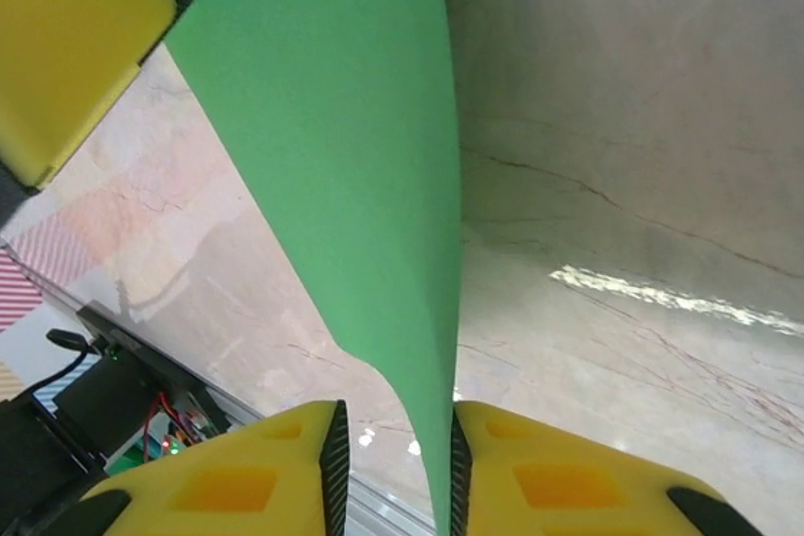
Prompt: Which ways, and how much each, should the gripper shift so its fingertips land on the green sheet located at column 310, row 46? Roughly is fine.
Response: It's 2 centimeters left, 5 centimeters up and 4 centimeters forward.

